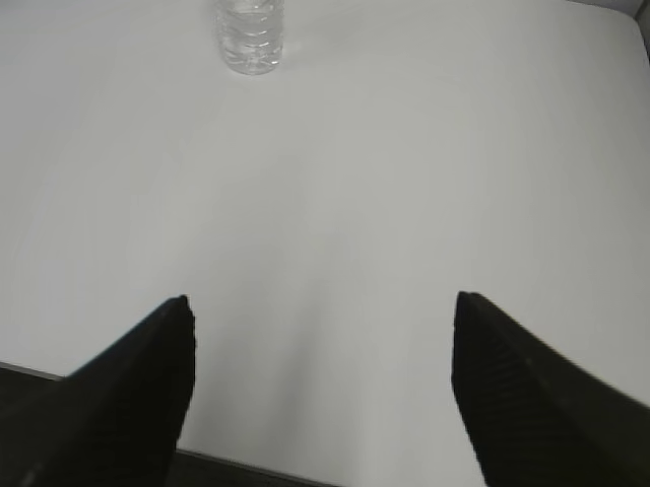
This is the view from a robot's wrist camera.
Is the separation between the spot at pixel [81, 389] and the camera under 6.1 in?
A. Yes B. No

A

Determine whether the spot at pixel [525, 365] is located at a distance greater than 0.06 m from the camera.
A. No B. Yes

B

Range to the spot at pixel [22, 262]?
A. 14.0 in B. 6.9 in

A

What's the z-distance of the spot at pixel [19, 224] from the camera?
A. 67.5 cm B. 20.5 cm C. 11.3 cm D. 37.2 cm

D

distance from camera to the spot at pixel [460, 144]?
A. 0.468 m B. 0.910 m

A

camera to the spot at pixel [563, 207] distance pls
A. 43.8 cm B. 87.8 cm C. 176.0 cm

A

